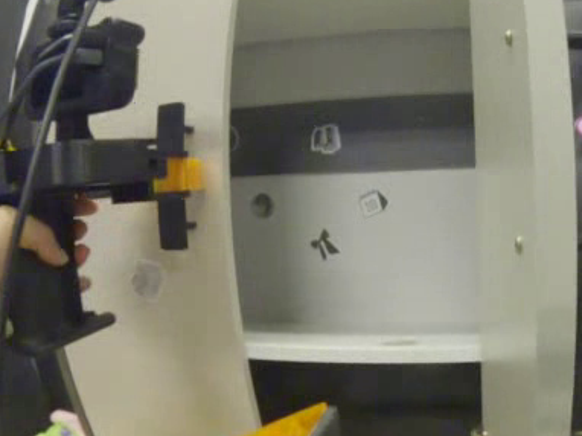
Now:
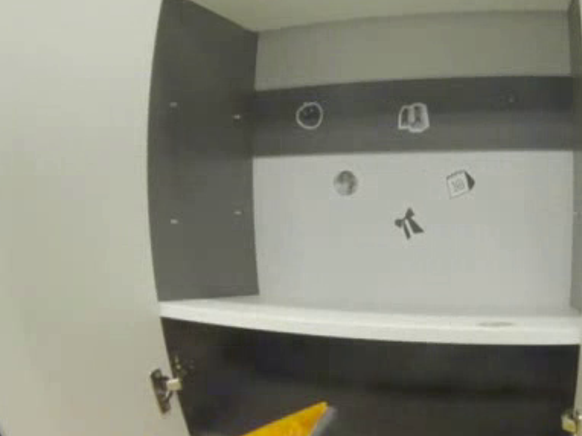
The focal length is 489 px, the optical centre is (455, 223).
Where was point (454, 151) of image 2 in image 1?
[366, 171]
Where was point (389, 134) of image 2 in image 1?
[303, 156]
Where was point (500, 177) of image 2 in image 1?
[410, 196]
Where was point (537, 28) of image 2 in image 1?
[442, 45]
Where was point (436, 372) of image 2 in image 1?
[359, 389]
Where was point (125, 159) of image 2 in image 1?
hidden
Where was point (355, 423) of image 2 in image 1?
out of view
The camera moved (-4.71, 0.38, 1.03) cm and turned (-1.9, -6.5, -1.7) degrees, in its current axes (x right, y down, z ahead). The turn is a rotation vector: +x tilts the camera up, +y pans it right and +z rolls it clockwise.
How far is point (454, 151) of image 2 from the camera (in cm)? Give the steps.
In image 1: (366, 171)
Lens distortion: too large to triangulate
Estimated depth ≈ 68.2 cm
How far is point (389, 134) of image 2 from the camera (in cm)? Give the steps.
In image 1: (303, 156)
Lens distortion: too large to triangulate
Estimated depth ≈ 69.3 cm
